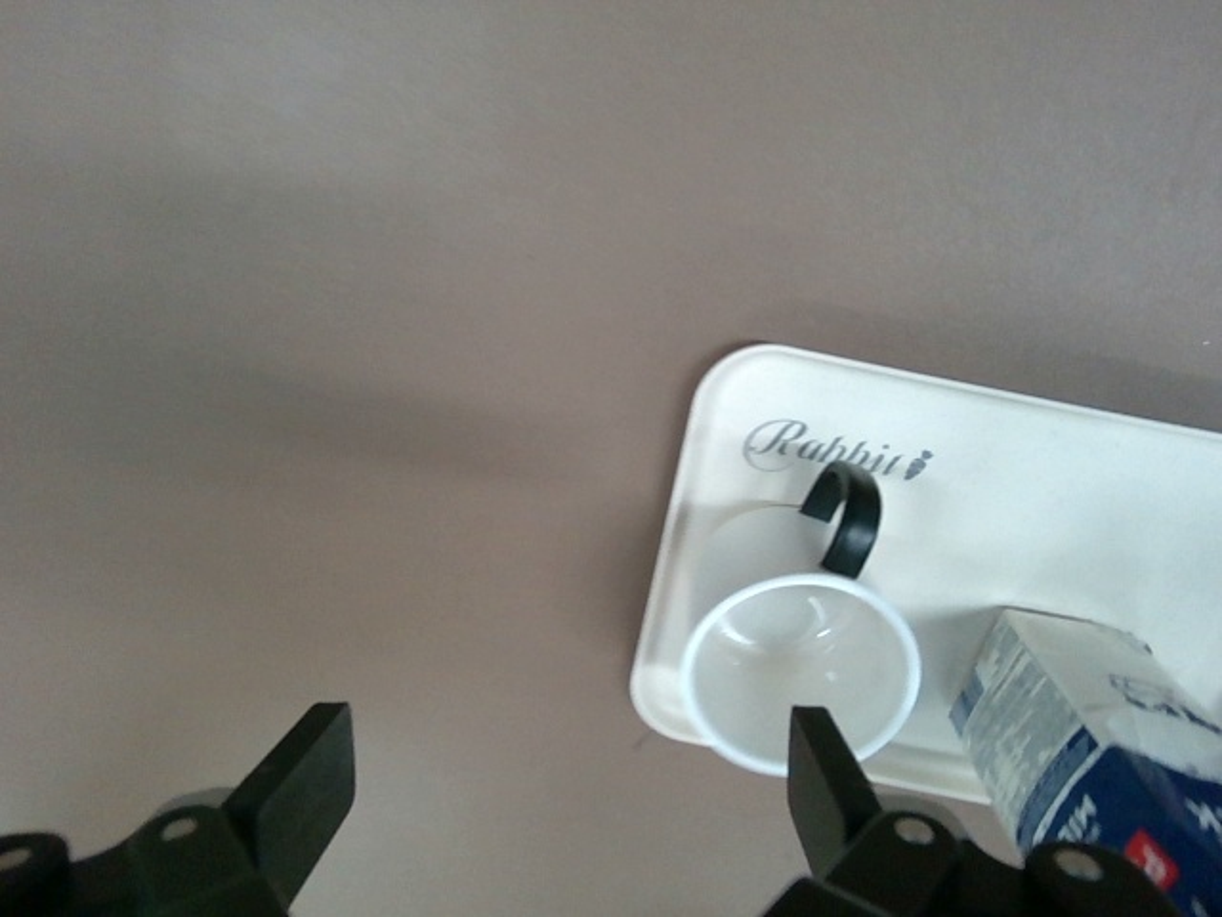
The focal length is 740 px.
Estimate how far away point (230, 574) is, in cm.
40.9
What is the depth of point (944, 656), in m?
0.384
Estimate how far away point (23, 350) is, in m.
0.377
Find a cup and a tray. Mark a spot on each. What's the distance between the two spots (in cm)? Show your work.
Cup: at (791, 635), depth ~ 38.6 cm
Tray: at (1024, 501), depth ~ 35.3 cm
Difference across the image ~ 12.6 cm
Depth difference = 38.6 - 35.3 = 3.3 cm
Total distance = sqrt(difference across the image**2 + depth difference**2) = sqrt(12.6**2 + 3.3**2) = 13.0 cm
